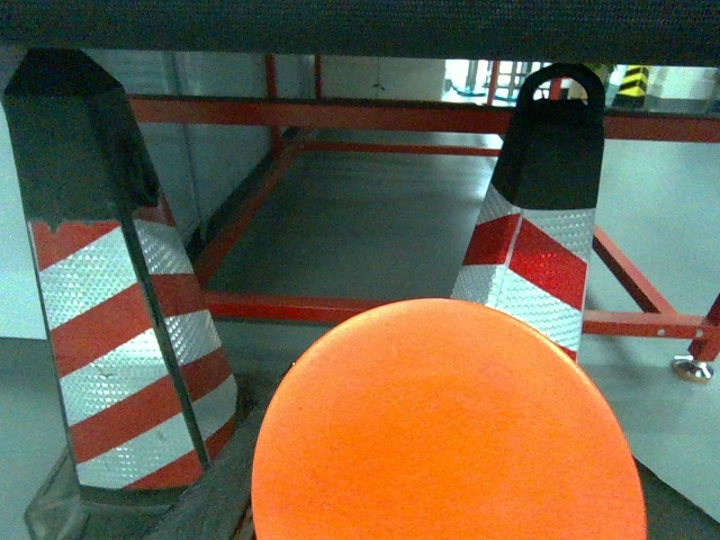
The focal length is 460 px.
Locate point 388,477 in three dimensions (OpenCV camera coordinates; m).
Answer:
(0.003, 0.027, 0.061)

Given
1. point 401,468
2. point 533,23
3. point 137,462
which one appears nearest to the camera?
point 401,468

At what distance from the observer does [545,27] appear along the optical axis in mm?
176

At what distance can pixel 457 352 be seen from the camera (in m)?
0.06

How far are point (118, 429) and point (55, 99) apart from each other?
408mm

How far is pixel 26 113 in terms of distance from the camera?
1.442ft

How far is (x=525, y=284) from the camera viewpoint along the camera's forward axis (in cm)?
55.5

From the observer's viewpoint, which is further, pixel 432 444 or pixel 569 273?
pixel 569 273

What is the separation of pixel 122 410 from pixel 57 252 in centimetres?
22.1

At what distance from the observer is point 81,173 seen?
465mm

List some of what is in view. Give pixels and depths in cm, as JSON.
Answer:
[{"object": "round orange disc", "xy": [450, 428], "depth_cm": 6.2}]

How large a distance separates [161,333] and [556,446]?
564 millimetres

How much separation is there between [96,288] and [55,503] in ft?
1.25

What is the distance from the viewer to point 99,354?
550mm

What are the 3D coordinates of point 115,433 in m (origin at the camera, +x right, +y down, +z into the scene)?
(-0.336, 0.207, 0.600)

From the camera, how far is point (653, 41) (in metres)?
0.19

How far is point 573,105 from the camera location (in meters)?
0.50

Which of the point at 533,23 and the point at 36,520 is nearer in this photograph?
the point at 533,23
